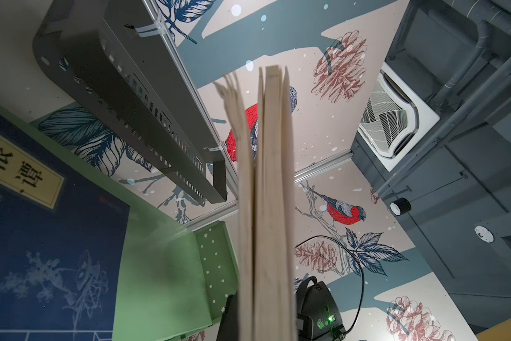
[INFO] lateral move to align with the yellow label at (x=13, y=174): left 16.8 cm
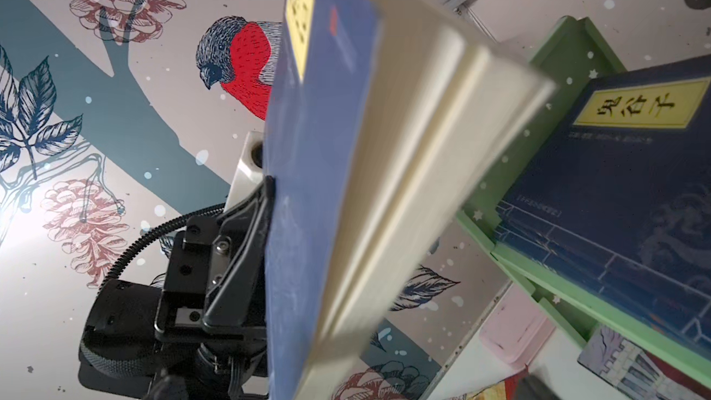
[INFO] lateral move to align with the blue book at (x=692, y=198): right 17.2 cm
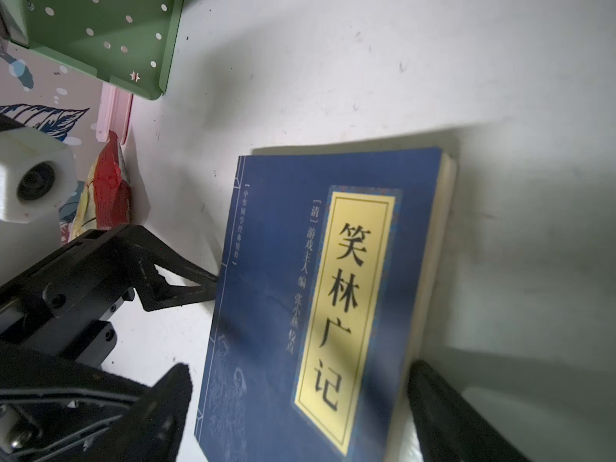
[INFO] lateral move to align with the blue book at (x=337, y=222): right 1.4 cm
